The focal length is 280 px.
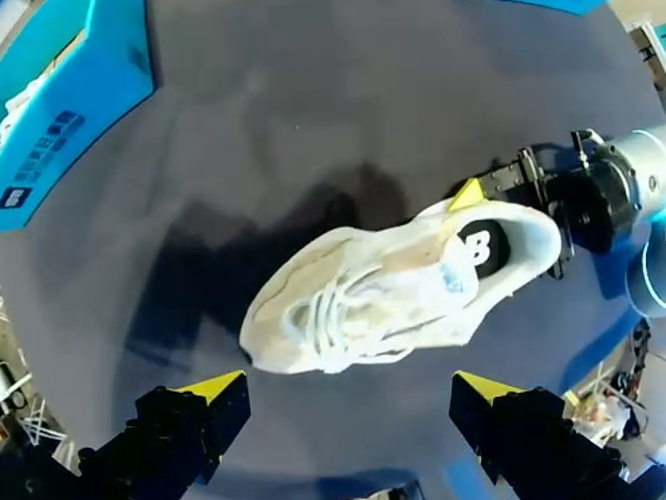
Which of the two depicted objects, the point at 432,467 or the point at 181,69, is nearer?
the point at 181,69

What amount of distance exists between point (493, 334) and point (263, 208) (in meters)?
0.302

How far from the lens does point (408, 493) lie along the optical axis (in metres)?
0.626

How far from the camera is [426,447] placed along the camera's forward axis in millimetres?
310

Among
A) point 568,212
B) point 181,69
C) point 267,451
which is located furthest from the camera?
point 267,451

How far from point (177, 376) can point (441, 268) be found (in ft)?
1.065

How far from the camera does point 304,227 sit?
27.8cm

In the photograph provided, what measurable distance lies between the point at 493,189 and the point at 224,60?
1.035ft

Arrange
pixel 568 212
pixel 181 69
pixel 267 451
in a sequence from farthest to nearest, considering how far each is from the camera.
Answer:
1. pixel 267 451
2. pixel 181 69
3. pixel 568 212

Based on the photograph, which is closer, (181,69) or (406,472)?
(181,69)

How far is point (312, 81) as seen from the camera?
0.262 meters

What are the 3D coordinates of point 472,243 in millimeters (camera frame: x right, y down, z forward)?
(129, -8, 242)

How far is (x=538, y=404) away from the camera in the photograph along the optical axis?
0.185ft

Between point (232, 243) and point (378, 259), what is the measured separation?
0.158m

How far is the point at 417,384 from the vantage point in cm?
29.8

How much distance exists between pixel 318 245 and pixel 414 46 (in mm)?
259

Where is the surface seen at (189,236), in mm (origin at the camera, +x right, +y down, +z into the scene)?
(-153, -16, 275)

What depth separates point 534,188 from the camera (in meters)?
0.212

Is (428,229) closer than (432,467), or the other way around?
(428,229)

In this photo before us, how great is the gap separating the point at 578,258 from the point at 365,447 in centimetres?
39.7

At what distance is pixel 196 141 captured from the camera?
265 millimetres

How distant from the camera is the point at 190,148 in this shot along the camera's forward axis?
0.266 meters

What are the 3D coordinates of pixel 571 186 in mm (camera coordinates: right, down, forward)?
(212, -62, 183)
